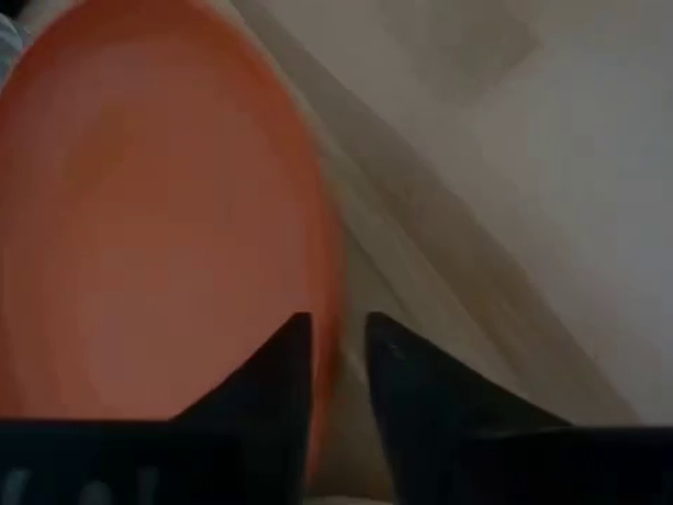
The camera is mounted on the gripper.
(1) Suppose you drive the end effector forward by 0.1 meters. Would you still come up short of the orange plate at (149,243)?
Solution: No
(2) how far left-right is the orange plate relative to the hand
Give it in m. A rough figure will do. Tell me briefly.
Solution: 0.07 meters left, more or less.
